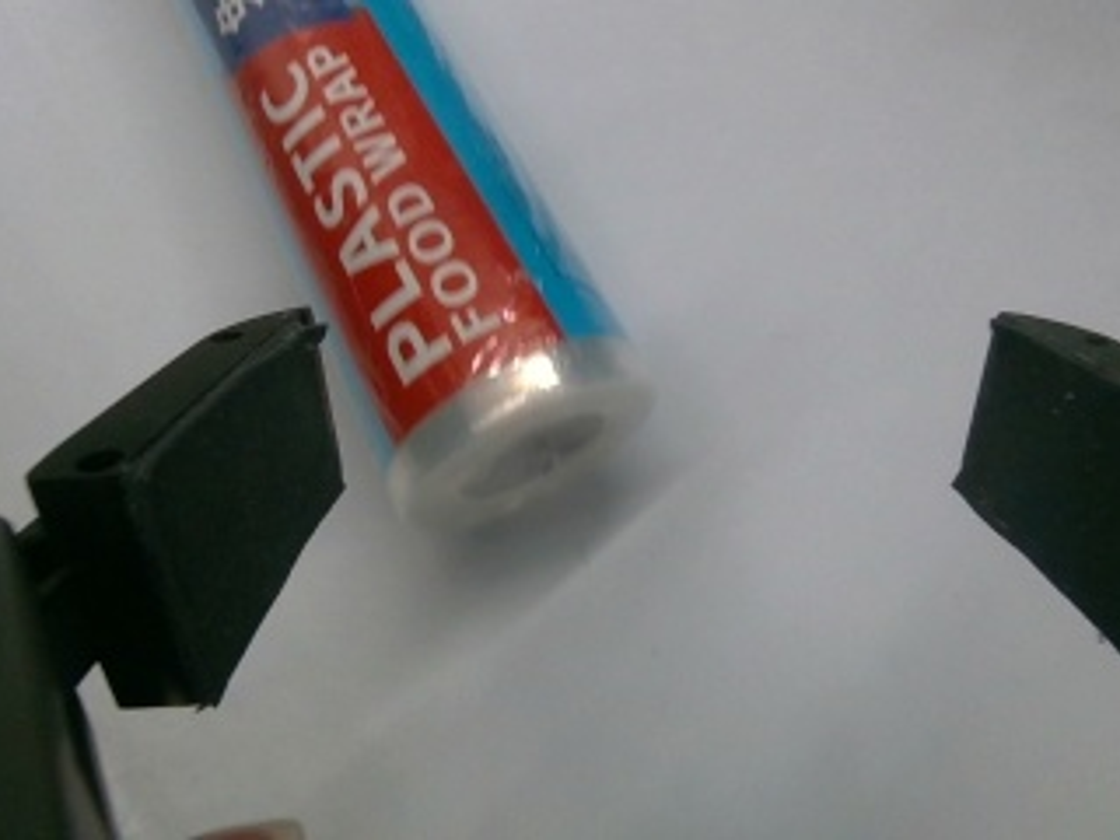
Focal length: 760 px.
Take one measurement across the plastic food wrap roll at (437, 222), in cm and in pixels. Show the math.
Real span ~ 4.5 cm
Opposite edges: (320, 271), (524, 187)
Span in the image = sqrt((524 - 320)**2 + (271 - 187)**2) = 221 px
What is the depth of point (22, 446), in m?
0.182
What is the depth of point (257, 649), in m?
0.169
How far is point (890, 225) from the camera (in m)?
0.229
